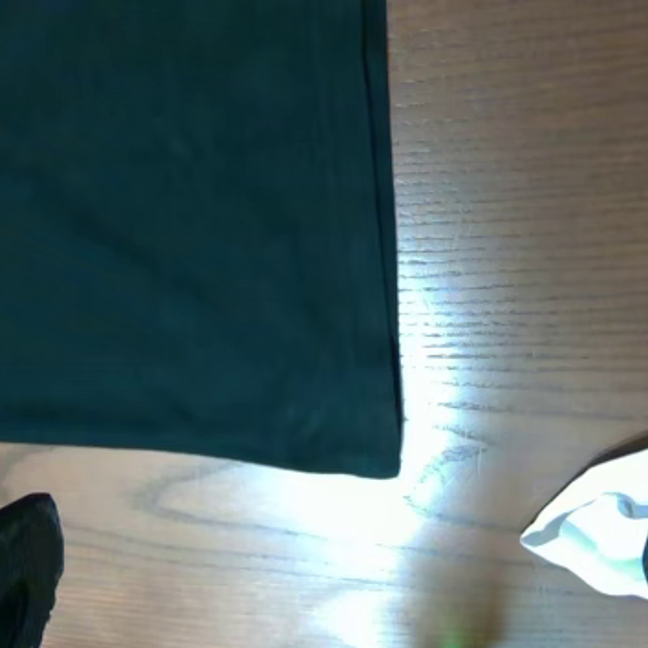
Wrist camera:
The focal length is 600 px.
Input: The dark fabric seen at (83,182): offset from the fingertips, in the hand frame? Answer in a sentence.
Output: The gripper-frame move from the fingertips to the dark fabric seen at (83,182) is 11.2 cm left, 2.4 cm up and 17.5 cm forward.
